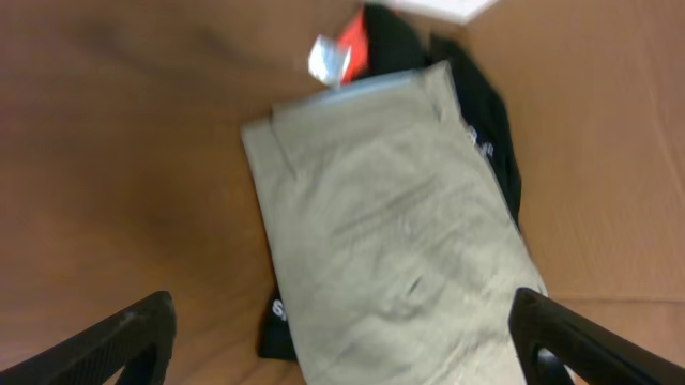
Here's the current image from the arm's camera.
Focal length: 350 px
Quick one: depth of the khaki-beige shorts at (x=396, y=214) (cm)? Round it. 31cm
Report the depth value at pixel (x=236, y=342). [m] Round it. 0.24m
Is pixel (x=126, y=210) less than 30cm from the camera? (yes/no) yes
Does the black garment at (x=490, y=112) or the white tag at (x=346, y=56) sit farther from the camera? the black garment
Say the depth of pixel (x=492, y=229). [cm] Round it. 36cm
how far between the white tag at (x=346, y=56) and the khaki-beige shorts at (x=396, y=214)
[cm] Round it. 16cm
